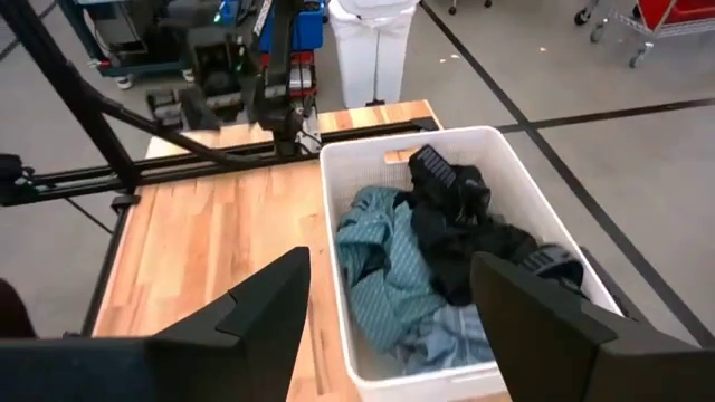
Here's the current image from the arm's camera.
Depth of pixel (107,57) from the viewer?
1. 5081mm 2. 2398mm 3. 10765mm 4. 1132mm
2.
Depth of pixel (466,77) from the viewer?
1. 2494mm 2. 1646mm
1.
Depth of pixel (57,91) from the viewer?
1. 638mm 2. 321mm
1.
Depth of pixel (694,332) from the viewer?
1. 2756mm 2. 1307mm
2.
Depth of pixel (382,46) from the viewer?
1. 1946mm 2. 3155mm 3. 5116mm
1.
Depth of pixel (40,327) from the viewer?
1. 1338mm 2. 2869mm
1.
